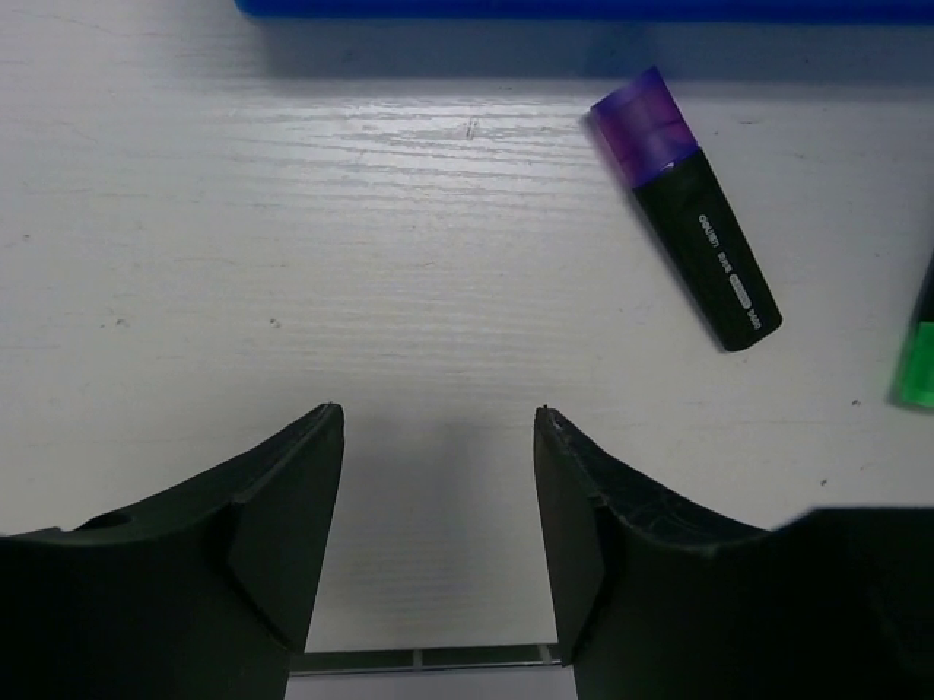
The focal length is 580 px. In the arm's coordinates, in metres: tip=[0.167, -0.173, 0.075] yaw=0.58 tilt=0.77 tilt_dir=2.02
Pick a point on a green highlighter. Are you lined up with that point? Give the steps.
Green highlighter: pixel (915, 382)
Spot straight below the gripper: (420, 378)
Offset right in the picture ≈ 0.193 m
Offset up in the picture ≈ -0.003 m
Picture right, in the arm's axes = (cos(yaw), sin(yaw)) = (cos(0.58), sin(0.58)) = (0.836, 0.548)
Picture up, in the arm's axes = (-sin(yaw), cos(yaw)) = (-0.548, 0.836)
Move = offset right × picture right + offset up × picture up = 0.193 × (0.836, 0.548) + (-0.003) × (-0.548, 0.836) = (0.163, 0.103) m
New position = tip + move = (0.167, -0.173) + (0.163, 0.103) = (0.330, -0.070) m
Length of the move = √(0.163² + 0.103²) = 0.193 m
Lined up (within 0.02 m)? 0.193 ≥ 0.02, so no
